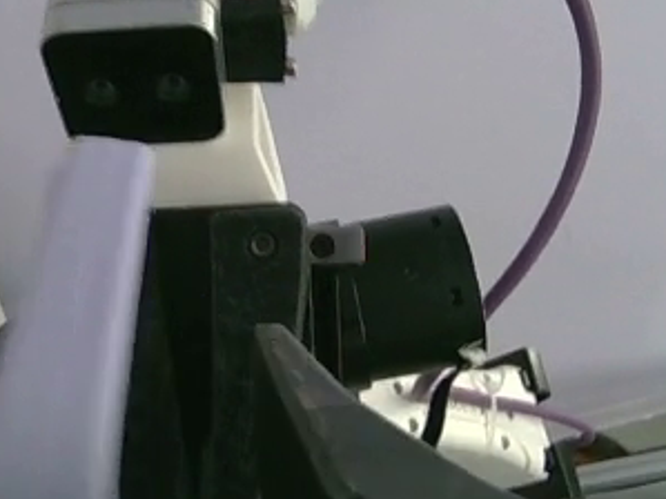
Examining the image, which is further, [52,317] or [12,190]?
[12,190]

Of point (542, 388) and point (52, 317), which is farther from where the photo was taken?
point (542, 388)

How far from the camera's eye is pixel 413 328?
29.5 cm

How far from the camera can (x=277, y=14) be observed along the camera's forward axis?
0.21 meters

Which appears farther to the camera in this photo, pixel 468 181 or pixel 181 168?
pixel 468 181

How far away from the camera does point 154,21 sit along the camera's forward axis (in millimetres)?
197

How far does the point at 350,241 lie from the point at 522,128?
0.66 m

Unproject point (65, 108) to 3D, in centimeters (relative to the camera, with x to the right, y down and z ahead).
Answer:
(-6.7, -3.6, 21.2)

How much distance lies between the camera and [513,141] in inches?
33.91

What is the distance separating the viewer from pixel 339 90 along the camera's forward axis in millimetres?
826

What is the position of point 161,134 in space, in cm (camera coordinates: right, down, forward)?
(-4.4, -3.0, 22.3)

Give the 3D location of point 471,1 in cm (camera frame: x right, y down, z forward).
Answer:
(12.0, -22.1, 80.5)

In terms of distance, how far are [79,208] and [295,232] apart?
0.10m

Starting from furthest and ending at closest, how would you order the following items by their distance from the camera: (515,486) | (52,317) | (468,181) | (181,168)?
(468,181), (515,486), (181,168), (52,317)

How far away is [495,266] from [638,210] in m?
0.14

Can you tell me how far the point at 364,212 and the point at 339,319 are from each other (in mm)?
591

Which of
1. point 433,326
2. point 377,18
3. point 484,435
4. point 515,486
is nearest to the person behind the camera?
point 433,326

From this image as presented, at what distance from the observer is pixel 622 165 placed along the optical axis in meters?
0.88

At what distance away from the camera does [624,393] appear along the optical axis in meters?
0.98

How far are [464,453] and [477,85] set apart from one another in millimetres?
458

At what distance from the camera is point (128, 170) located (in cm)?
11.1

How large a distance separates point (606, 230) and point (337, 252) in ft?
2.40

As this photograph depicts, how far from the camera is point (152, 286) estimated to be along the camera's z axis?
0.20 m
